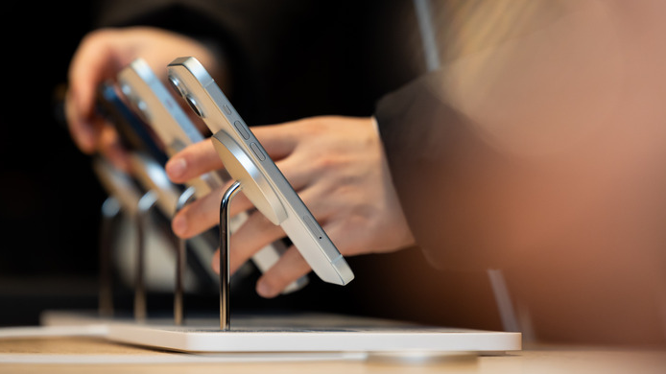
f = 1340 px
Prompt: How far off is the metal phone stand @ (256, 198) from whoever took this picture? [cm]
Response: About 67.1 cm.

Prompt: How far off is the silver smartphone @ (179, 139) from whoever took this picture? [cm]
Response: About 77.9 cm.

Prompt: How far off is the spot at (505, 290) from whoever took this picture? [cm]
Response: About 89.2 cm.

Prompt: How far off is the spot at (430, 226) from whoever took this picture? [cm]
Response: About 74.3 cm.

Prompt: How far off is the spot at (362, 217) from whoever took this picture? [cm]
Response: About 76.0 cm.

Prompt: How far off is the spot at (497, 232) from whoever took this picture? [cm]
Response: About 74.6 cm.

